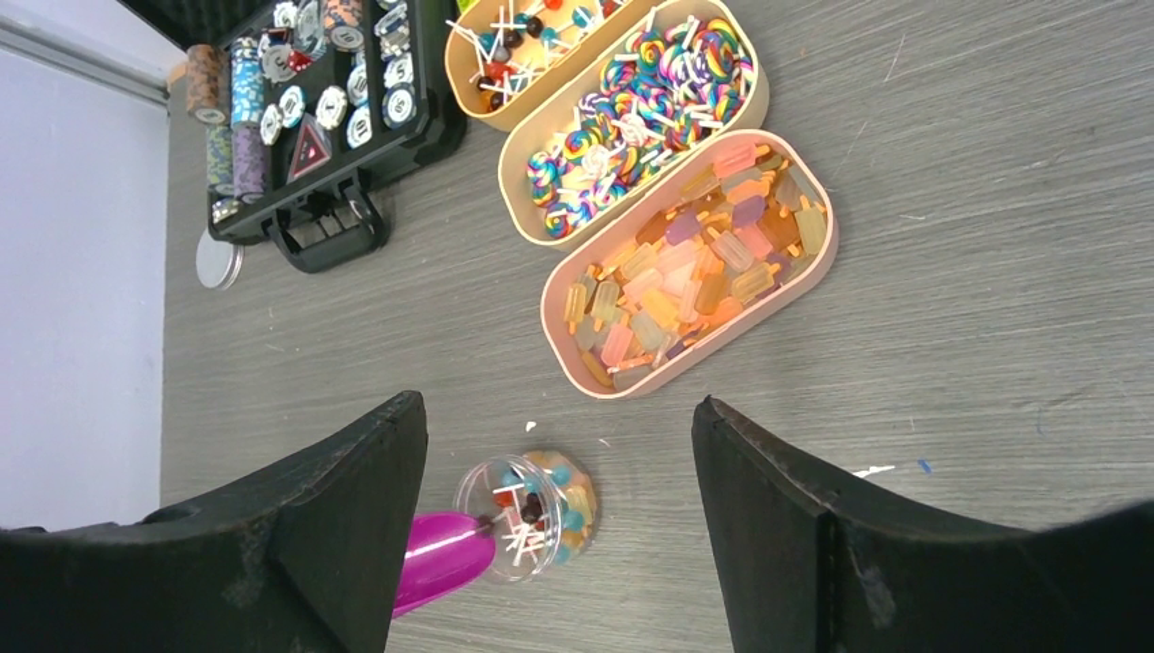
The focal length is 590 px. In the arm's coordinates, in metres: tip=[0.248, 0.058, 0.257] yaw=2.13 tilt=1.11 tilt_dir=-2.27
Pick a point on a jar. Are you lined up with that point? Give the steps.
Jar: pixel (531, 490)
Where the gripper would land, going straight down: (778, 415)
Gap right in the picture ≈ -0.146 m
Gap up in the picture ≈ -0.049 m
Picture right, in the arm's axes = (cos(yaw), sin(yaw)) = (cos(2.13), sin(2.13)) = (-0.531, 0.848)
Picture up, in the arm's axes = (-sin(yaw), cos(yaw)) = (-0.848, -0.531)
Move = gap right × picture right + gap up × picture up = -0.146 × (-0.531, 0.848) + (-0.049) × (-0.848, -0.531) = (0.119, -0.098) m
Goal = tip + move = (0.248, 0.058) + (0.119, -0.098) = (0.367, -0.040) m
Distance to move = √(0.119² + (-0.098)²) = 0.154 m
Lined up (within 0.02 m)? 0.154 ≥ 0.02, so no
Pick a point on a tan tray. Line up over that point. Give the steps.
Tan tray: pixel (663, 197)
Where the gripper would land, going straight down: (778, 415)
Gap right in the picture ≈ -0.058 m
Gap up in the picture ≈ 0.138 m
Picture right, in the arm's axes = (cos(yaw), sin(yaw)) = (cos(2.13), sin(2.13)) = (-0.531, 0.848)
Picture up, in the arm's axes = (-sin(yaw), cos(yaw)) = (-0.848, -0.531)
Move = gap right × picture right + gap up × picture up = -0.058 × (-0.531, 0.848) + 0.138 × (-0.848, -0.531) = (-0.086, -0.122) m
Goal = tip + move = (0.248, 0.058) + (-0.086, -0.122) = (0.162, -0.064) m
Distance to move = √((-0.086)² + (-0.122)²) = 0.149 m
Lined up to begin with (within 0.02 m)? 0.149 ≥ 0.02, so no
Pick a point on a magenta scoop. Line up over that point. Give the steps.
Magenta scoop: pixel (451, 551)
Where the gripper would land, going straight down: (778, 415)
Gap right in the picture ≈ -0.182 m
Gap up in the picture ≈ -0.085 m
Picture right, in the arm's axes = (cos(yaw), sin(yaw)) = (cos(2.13), sin(2.13)) = (-0.531, 0.848)
Picture up, in the arm's axes = (-sin(yaw), cos(yaw)) = (-0.848, -0.531)
Move = gap right × picture right + gap up × picture up = -0.182 × (-0.531, 0.848) + (-0.085) × (-0.848, -0.531) = (0.169, -0.109) m
Goal = tip + move = (0.248, 0.058) + (0.169, -0.109) = (0.417, -0.051) m
Distance to move = √(0.169² + (-0.109)²) = 0.201 m
Lined up to begin with (within 0.02 m)? 0.201 ≥ 0.02, so no
